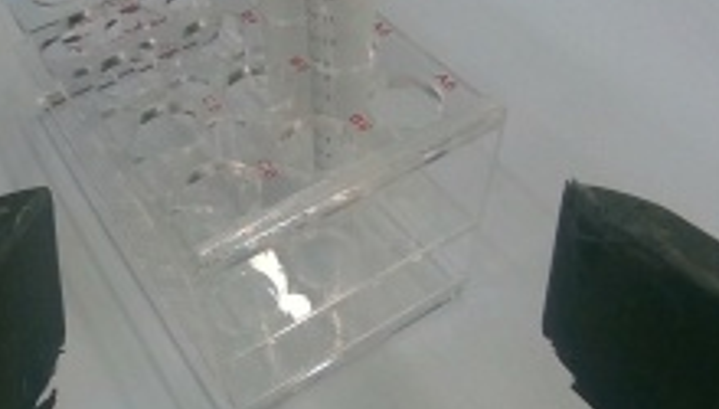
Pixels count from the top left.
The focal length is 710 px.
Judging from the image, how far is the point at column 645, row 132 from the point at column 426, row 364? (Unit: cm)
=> ~12.1 cm.
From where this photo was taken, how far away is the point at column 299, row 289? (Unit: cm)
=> ~18.0 cm.
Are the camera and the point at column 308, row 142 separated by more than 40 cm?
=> Nope.
